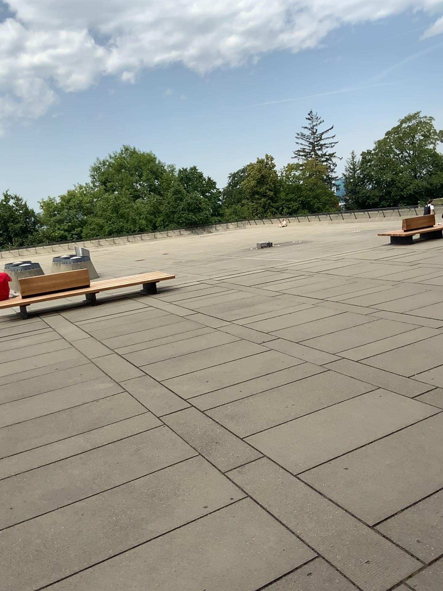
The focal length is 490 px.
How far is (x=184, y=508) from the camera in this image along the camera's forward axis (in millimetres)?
3369

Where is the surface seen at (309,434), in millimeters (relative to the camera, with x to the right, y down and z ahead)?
(746, 1205, 4227)

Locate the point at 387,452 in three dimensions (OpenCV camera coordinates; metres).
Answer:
(1.26, 1.21, 3.75)

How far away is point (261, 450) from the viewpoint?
404 centimetres

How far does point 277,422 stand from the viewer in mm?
4547

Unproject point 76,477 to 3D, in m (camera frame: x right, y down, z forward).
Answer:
(-1.16, 1.46, 3.90)

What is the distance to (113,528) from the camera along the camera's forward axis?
323 cm

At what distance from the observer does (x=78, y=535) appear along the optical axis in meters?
3.20

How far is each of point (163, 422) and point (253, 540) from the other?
200 cm

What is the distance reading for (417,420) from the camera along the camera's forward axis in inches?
167

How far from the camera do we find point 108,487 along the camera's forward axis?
374 centimetres

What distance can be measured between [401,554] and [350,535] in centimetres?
30

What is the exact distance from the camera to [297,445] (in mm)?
4043

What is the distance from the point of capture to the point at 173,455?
4133 millimetres
